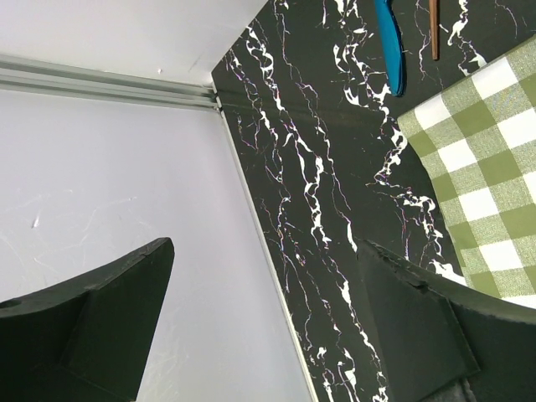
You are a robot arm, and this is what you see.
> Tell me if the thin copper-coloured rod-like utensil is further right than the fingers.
Yep.
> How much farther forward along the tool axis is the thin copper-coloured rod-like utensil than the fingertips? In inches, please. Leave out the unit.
9.4
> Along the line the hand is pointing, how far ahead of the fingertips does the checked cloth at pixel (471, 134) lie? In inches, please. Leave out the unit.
5.7
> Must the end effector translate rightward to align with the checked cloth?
Yep.
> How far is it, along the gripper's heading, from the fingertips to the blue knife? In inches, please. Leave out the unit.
10.0
